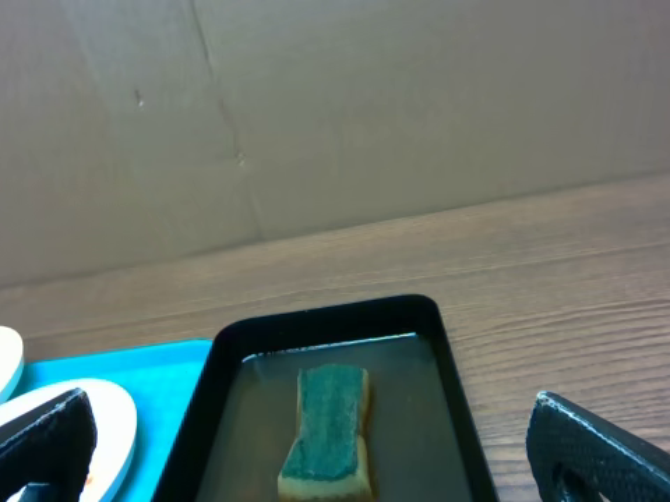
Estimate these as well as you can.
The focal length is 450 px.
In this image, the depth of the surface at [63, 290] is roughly 63.5 cm.
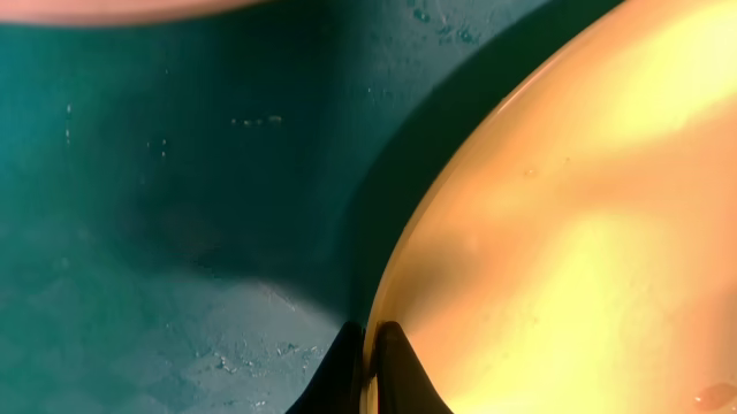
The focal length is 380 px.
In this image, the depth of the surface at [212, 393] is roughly 10.5 cm.
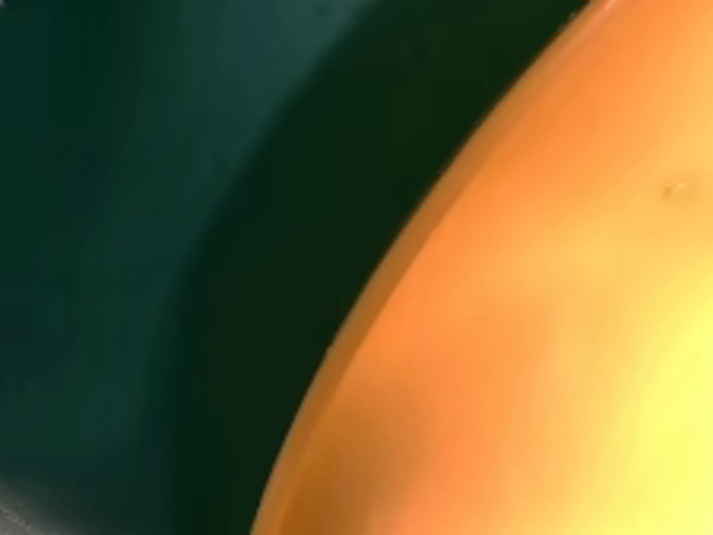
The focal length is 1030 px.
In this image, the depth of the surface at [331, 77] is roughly 8.1 cm.
